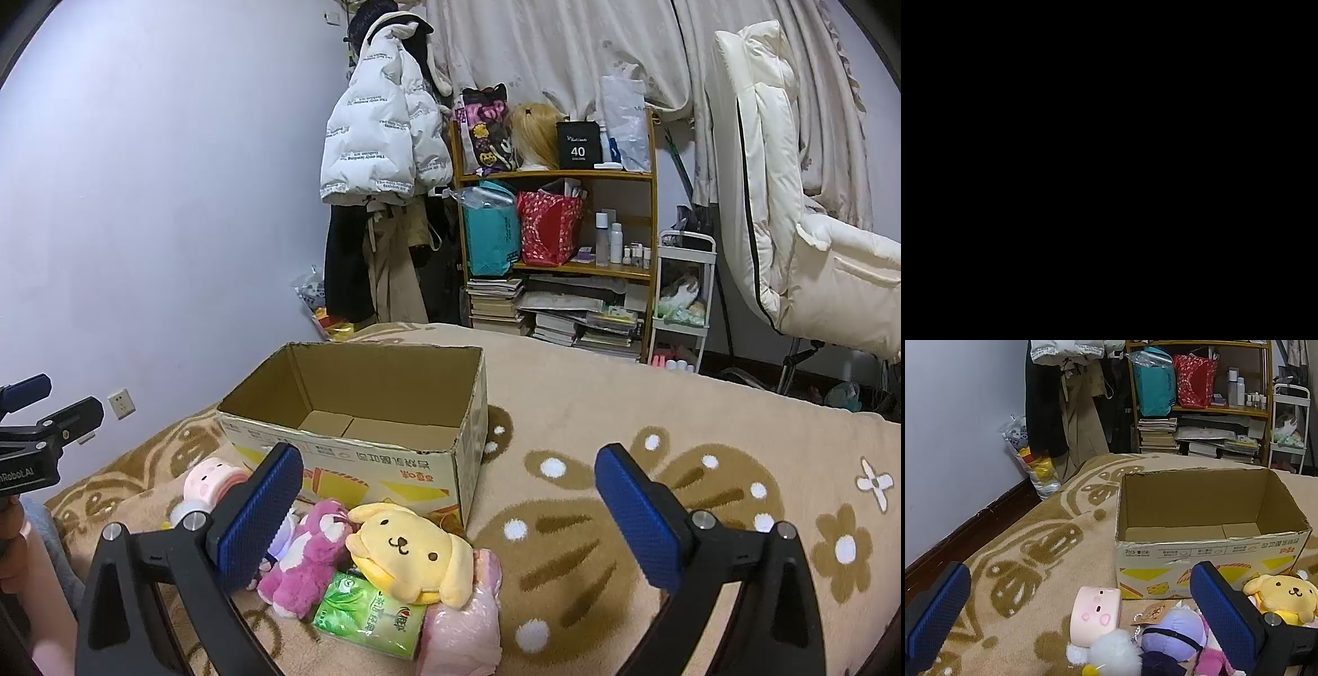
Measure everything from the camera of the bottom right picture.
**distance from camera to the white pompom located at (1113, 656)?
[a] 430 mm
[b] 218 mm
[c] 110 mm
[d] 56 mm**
[b]

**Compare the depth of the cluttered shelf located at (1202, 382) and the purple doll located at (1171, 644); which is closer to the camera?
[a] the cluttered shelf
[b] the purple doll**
[b]

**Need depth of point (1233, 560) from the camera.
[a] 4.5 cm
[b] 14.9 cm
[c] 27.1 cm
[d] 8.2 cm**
[c]

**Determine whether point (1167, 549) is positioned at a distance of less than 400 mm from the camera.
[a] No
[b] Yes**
[b]

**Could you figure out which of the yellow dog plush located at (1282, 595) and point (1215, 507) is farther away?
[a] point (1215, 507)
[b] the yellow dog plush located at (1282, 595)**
[a]

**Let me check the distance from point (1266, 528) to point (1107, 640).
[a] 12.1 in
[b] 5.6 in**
[a]

